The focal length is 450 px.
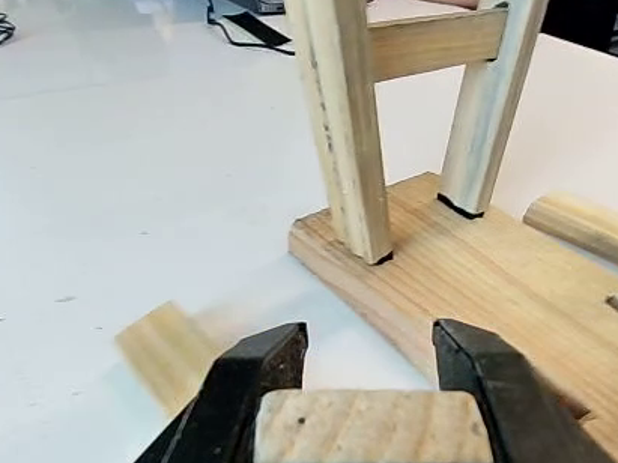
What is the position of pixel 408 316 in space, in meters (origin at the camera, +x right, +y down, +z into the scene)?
(0.052, 0.044, 0.229)

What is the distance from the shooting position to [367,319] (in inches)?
9.96

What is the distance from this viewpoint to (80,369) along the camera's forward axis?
0.23 m

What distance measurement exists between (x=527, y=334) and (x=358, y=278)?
0.309 ft

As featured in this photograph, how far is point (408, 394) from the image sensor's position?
63 mm

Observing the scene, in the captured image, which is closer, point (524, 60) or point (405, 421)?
point (405, 421)

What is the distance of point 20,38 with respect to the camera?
0.69 meters

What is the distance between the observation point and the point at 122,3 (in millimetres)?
871

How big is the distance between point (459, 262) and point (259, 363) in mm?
216

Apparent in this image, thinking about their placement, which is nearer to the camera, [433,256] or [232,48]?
[433,256]

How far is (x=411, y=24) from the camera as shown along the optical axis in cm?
23.4

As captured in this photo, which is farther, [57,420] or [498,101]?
[498,101]

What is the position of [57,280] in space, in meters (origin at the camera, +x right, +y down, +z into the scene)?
(-0.148, 0.031, 0.288)

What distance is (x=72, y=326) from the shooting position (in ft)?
0.84

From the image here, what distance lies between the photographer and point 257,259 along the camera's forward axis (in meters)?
0.31

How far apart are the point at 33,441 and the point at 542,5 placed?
1.057 feet

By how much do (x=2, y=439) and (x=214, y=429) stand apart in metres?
0.19

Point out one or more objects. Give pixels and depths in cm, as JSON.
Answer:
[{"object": "wooden bar", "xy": [373, 433], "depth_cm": 5.7}]
